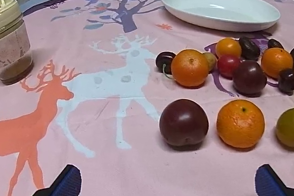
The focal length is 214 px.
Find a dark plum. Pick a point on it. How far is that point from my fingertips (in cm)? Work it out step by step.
Where the fingertips would meet: at (166, 163), depth ≈ 13.1 cm
Dark plum: at (183, 123), depth ≈ 16.8 cm
Forward = object depth - fingertip depth = 16.8 - 13.1 = 3.7 cm
Right of the fingertips ≈ 1.3 cm
Down from the fingertips ≈ -2.3 cm
Straight-line distance = √(forward² + right² + down²) = √(3.7² + 1.3² + (-2.3)²) = 4.5 cm
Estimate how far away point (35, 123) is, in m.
0.204
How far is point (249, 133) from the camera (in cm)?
16.8
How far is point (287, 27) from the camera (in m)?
0.390
